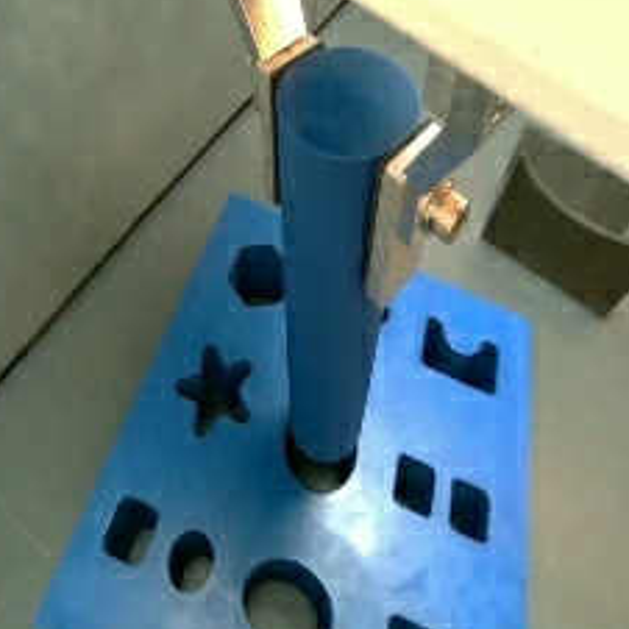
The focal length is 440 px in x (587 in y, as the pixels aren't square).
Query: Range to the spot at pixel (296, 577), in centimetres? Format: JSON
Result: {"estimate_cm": 24}
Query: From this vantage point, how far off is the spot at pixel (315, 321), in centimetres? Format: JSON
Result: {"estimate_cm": 16}
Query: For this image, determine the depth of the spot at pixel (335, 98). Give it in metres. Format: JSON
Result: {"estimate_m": 0.12}
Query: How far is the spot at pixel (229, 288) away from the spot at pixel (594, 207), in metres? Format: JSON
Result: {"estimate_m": 0.36}
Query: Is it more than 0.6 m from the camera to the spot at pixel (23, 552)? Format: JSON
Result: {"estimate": false}
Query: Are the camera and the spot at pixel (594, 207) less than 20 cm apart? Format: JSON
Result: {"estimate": false}
